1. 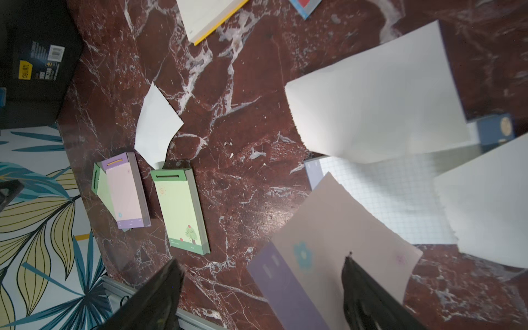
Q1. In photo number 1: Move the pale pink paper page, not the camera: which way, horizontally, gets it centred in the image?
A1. right

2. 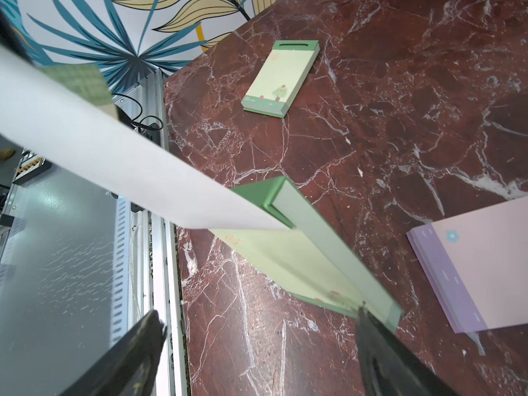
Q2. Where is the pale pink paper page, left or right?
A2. right

